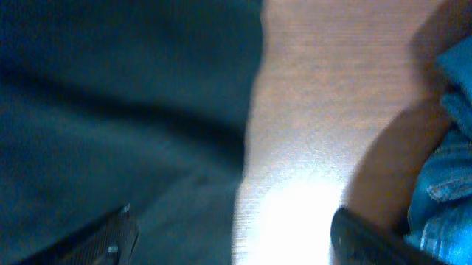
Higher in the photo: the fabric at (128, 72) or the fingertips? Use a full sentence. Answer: In the photo, the fabric at (128, 72) appears higher than the fingertips.
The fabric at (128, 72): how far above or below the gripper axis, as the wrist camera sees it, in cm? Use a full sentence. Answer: Aligning the fingers with the fabric at (128, 72), as seen in the wrist camera, takes a vertical move of 3.5 cm up.
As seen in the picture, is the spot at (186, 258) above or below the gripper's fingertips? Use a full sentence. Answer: In the picture, the spot at (186, 258) is below the gripper's fingertips.
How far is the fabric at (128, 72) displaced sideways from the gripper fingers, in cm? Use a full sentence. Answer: Laterally, the fabric at (128, 72) lies away from the gripper tips by 8.6 cm left.
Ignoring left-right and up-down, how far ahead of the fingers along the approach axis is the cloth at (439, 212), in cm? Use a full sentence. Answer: The fingertips would draw even with the cloth at (439, 212) after a forward move of 7.0 cm.
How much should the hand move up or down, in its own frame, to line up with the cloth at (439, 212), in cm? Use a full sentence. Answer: The up/down move of the end effector in its own frame that lines it up with the cloth at (439, 212) is 6.2 cm down.
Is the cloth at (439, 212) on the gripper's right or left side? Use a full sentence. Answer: Horizontally, the cloth at (439, 212) is offset from the gripper to the right.
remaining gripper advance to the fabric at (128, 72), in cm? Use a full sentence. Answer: The remaining forward travel before the fingers are even with the fabric at (128, 72) is 12.2 cm.
